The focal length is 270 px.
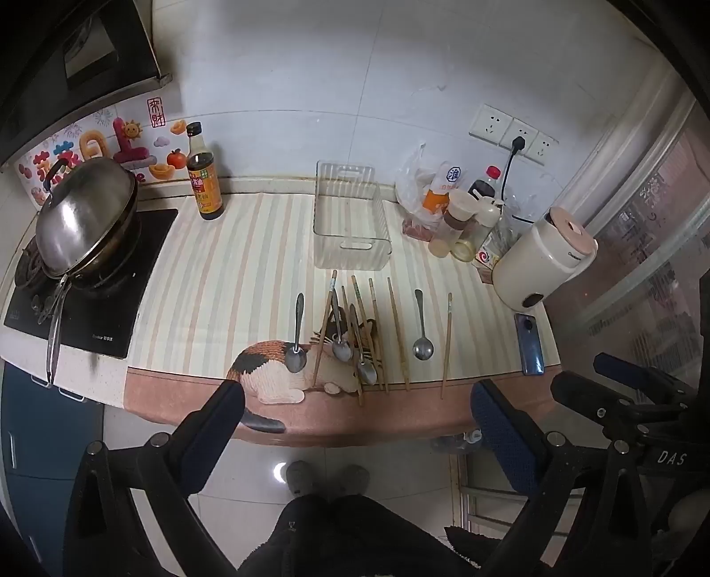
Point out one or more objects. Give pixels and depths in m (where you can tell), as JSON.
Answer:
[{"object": "outermost chopstick", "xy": [447, 344], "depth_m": 0.511}, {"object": "clear plastic bin", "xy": [351, 218]}, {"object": "striped mat", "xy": [249, 275], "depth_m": 0.506}, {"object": "chopsticks", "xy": [362, 320], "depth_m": 0.508}, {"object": "phone", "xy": [529, 344], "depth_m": 0.539}]

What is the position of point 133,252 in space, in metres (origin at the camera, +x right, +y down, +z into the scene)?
(-0.495, -0.105, 0.451)

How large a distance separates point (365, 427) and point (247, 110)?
2.126 ft

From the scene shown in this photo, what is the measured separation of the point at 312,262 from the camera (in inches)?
21.61

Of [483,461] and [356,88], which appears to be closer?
[356,88]

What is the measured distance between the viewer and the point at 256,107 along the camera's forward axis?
432 mm

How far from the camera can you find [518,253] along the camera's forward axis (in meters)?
0.519

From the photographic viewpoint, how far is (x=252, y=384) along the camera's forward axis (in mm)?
410

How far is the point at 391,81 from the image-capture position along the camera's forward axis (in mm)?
406

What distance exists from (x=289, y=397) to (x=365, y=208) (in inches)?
18.57

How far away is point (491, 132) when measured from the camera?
0.489m

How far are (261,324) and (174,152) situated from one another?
1.569 ft

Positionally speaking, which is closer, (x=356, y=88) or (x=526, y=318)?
(x=356, y=88)

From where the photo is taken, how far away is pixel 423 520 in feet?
3.028

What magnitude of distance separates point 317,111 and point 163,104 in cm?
34.9

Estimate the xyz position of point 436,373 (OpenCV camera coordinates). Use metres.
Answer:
(0.148, 0.137, 0.479)

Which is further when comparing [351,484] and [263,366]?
[351,484]

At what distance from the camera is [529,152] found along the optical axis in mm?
522
